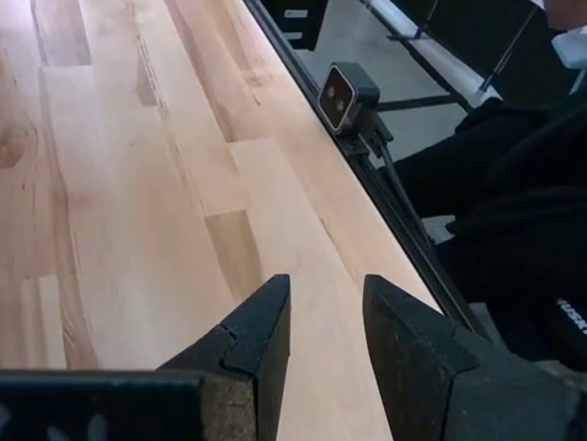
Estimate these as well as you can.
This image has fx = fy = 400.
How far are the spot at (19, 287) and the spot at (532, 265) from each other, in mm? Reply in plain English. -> Straight-line distance, the spot at (19, 287) to the spot at (532, 265): 690 millimeters.
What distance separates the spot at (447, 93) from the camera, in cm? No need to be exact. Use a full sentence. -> The estimated depth of the spot at (447, 93) from the camera is 212 centimeters.
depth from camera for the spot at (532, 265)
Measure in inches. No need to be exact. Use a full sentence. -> Measured from the camera, the spot at (532, 265) is 25 inches away.
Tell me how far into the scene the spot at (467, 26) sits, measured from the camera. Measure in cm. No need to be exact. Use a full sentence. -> From the viewpoint of this photo, the spot at (467, 26) is 216 centimeters away.
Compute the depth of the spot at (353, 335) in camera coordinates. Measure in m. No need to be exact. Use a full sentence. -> From the lens, the spot at (353, 335) is about 0.25 meters away.
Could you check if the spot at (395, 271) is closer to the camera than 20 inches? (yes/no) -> Yes
